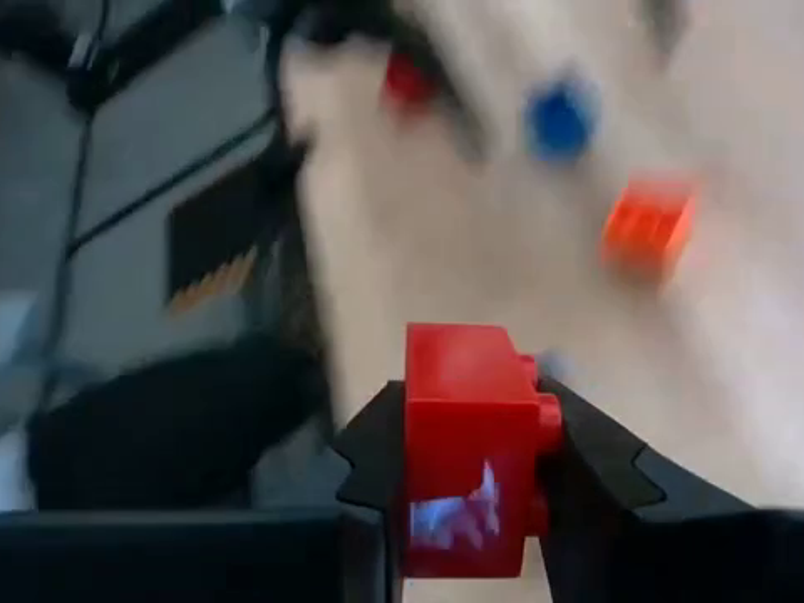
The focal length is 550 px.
To make the red block at (483,421)'s bounding box enclose the small orange block at (650,220) as well, do you extend it on the right or left side?
[1] left
[2] right
Answer: 2
Imagine walking toward the camera from a point far beyond both objects along its line of sight. Which would you reach second, the red block at (483,421) or the small orange block at (650,220)?
[1] the small orange block
[2] the red block
Answer: 2
If the photo were flipped upside down, which of the small blue block at (560,114) or the red block at (483,421) would end up nearer the top edge?
[1] the red block
[2] the small blue block
Answer: 1
In a left-right mirrored copy of the photo, which side of the red block at (483,421) is the small orange block at (650,220) on, left or right?
[1] right
[2] left
Answer: 2
Using top-left origin pixel coordinates, which of the small blue block at (560,114) or the small orange block at (650,220) has the minimum vertical coordinate?
[1] the small blue block
[2] the small orange block
Answer: 1
If the image were cropped to keep only x >= width / 2, would the small blue block at (560,114) be cut out?
[1] no
[2] yes
Answer: 1
